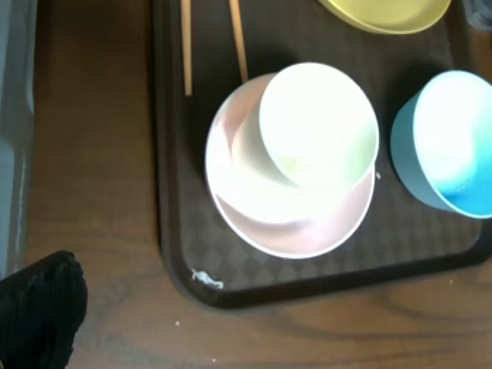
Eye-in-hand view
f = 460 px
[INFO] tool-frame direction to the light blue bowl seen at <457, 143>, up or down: down
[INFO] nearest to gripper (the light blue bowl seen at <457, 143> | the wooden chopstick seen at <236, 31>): the wooden chopstick
